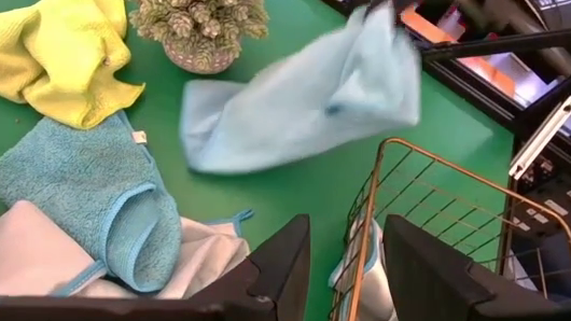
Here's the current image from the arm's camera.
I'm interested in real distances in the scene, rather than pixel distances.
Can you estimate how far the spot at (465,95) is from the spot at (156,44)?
51.6 cm

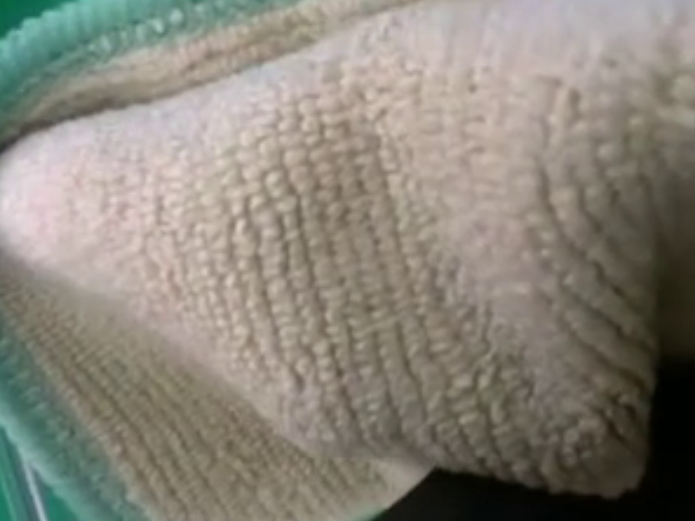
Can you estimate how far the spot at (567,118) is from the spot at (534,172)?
0.5 cm

